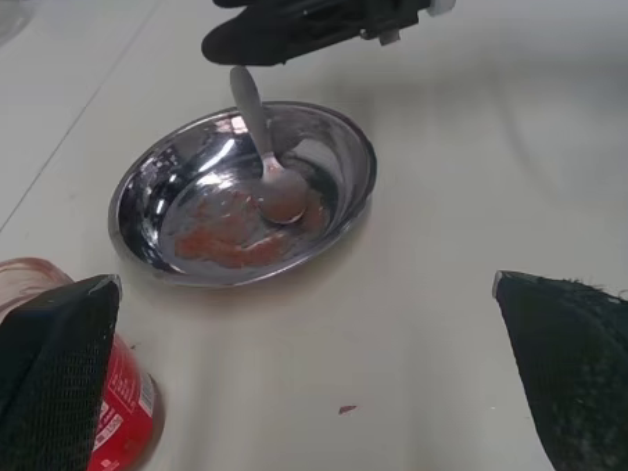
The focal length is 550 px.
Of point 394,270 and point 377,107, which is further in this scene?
point 377,107

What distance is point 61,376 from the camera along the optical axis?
0.232 feet

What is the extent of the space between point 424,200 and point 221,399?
0.14 m

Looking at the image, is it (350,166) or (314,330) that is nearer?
(314,330)

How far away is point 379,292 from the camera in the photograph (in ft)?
0.79

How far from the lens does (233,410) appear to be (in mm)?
212

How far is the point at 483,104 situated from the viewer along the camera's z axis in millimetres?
322

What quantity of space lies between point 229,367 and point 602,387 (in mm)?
172

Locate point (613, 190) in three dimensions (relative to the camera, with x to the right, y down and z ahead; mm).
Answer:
(134, -20, 260)

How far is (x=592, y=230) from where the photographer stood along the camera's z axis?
9.66 inches

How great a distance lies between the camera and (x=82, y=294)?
0.273 ft

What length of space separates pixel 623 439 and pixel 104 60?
1.612ft

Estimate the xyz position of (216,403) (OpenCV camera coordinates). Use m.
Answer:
(-0.039, 0.067, 0.216)

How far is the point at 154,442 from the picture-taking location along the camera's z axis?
0.21m

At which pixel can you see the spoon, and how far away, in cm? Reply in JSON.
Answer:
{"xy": [269, 160], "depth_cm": 30.0}

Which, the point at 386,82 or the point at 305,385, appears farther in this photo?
the point at 386,82

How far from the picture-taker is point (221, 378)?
0.22 metres

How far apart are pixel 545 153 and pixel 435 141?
54 mm
